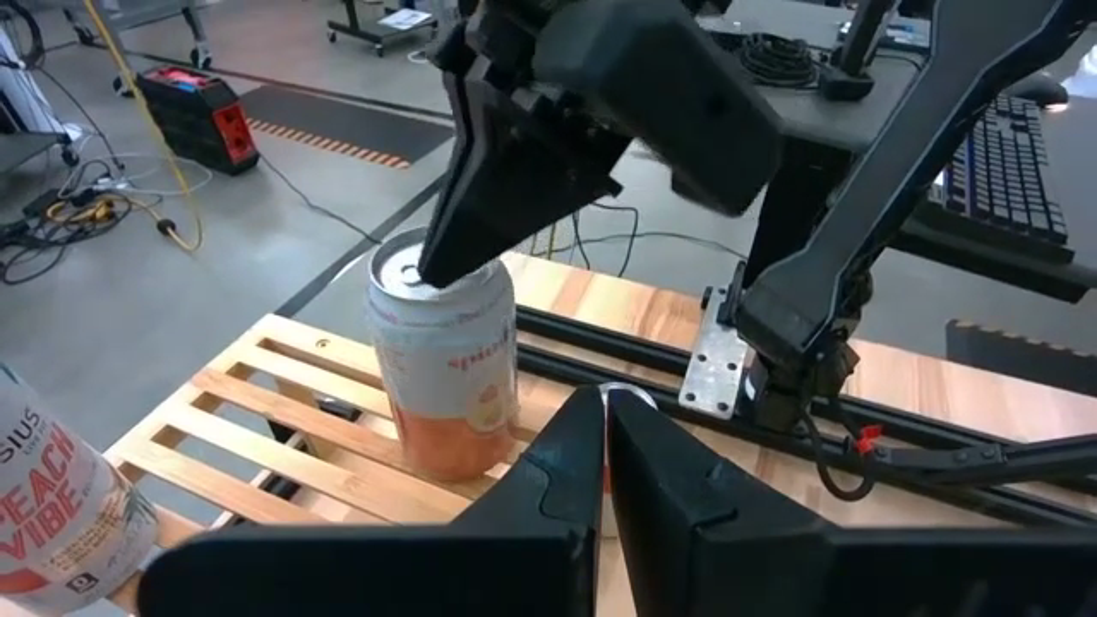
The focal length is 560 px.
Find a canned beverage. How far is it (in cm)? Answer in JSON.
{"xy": [443, 328], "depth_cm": 22.7}
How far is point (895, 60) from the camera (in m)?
0.84
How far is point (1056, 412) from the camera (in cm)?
53.4
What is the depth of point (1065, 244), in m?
0.59
